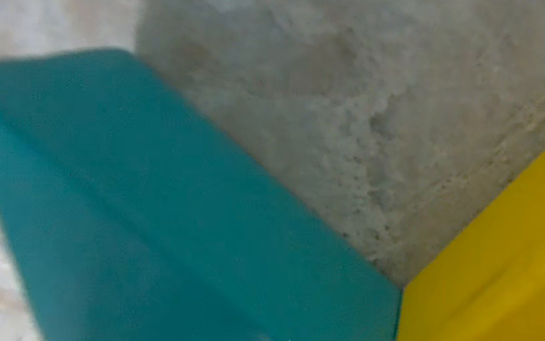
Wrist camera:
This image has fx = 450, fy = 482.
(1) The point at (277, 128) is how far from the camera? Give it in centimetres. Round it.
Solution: 8
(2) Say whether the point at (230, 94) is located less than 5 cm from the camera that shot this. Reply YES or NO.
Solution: NO.
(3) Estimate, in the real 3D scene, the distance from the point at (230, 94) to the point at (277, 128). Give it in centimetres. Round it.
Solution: 1
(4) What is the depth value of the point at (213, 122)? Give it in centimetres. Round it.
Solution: 9
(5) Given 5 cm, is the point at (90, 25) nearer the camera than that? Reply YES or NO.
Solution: NO.
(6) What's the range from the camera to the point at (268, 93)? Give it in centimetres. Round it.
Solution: 8
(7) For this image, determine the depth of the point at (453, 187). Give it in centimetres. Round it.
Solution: 7
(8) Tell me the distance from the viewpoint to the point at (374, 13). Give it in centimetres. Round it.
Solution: 7
